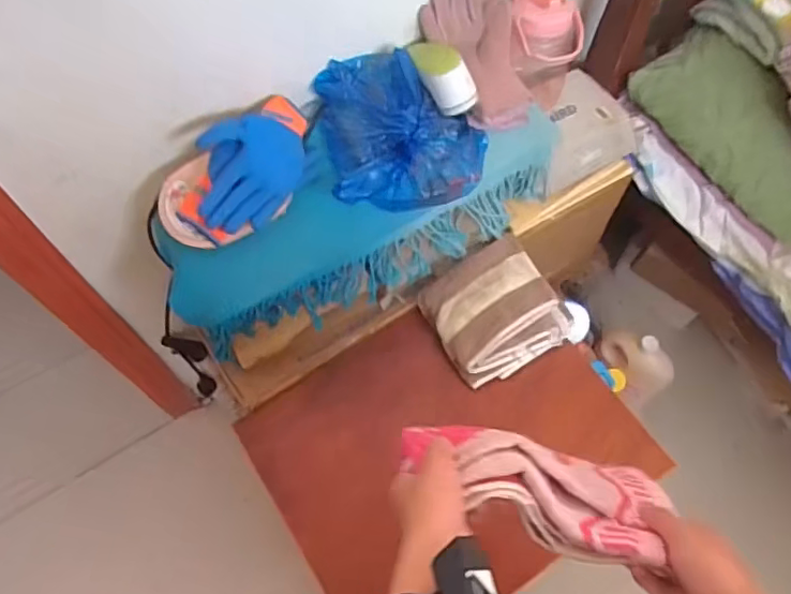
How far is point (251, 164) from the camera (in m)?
0.71
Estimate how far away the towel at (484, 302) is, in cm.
94.1
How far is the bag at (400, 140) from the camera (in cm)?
82.4
